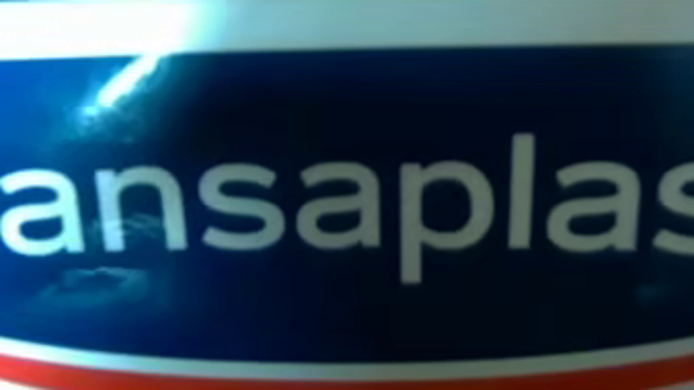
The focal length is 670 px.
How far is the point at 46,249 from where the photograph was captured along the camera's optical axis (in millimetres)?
49

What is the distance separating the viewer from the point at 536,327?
5.0 centimetres

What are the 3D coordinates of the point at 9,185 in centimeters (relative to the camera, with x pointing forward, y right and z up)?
(4.8, -2.4, 0.1)

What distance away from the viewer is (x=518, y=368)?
51mm

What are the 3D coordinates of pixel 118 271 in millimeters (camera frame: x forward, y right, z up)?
(50, -17, -6)

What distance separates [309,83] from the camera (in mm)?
45

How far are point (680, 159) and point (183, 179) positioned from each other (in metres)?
0.035

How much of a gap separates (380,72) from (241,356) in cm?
2.4

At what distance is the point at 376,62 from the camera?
45 mm

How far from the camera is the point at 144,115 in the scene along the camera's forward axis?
4.6 centimetres

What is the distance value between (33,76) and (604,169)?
4.0cm

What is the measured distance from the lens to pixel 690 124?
4.5 cm

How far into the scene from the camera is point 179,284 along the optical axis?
5.0 cm

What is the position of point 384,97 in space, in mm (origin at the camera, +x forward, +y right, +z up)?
(45, 3, 7)

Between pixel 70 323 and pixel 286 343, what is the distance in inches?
0.66

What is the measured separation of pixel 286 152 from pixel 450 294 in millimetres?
16

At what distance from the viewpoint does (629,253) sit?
4.8cm
